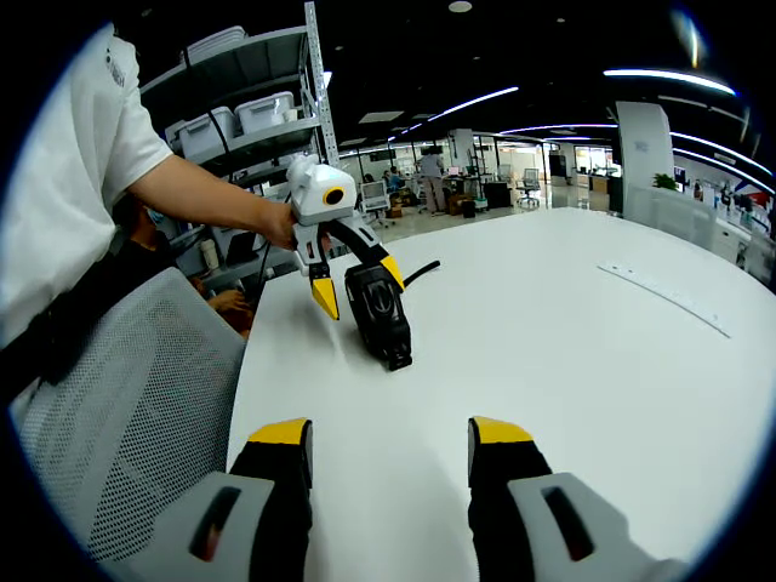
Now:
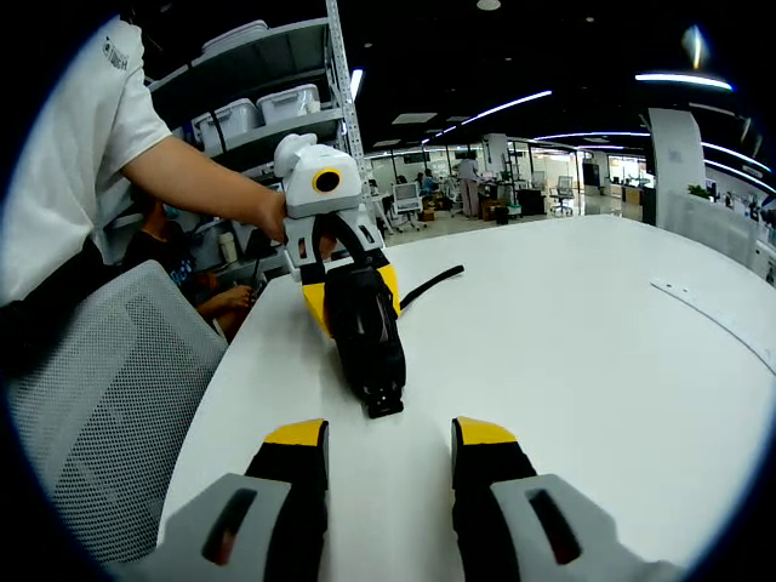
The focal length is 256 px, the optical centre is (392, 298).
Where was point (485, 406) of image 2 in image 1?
[469, 359]
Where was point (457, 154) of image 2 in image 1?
[423, 150]
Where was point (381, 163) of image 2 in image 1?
[347, 161]
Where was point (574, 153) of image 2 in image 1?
[540, 145]
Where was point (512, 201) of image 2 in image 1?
[478, 195]
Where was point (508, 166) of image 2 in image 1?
[474, 161]
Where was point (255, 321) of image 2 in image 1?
[263, 320]
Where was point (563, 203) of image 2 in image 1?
[529, 194]
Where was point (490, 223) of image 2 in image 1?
[458, 217]
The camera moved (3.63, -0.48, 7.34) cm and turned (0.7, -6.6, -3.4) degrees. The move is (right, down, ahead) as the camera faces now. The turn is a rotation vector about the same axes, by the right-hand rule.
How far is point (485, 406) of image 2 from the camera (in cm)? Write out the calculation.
Same point in image 1: (469, 359)
Lens distortion: too large to triangulate
Depth by eye ≈ 15.1 cm
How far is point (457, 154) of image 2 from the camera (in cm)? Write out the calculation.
Same point in image 1: (423, 150)
Lens distortion: too large to triangulate
Depth by eye ≈ 517.7 cm
